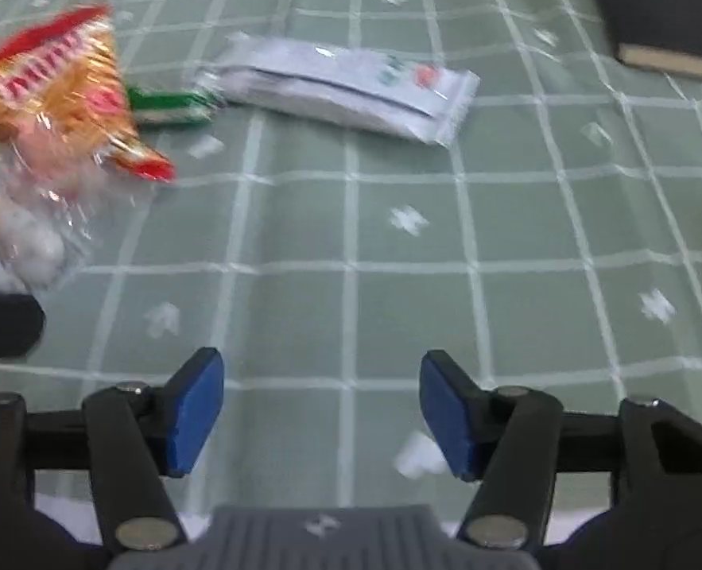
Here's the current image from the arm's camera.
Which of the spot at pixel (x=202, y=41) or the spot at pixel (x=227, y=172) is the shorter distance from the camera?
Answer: the spot at pixel (x=227, y=172)
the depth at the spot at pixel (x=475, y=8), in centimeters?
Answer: about 34.6 cm
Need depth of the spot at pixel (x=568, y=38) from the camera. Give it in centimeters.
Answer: about 32.1 cm
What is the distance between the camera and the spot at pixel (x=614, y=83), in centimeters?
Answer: about 29.4 cm
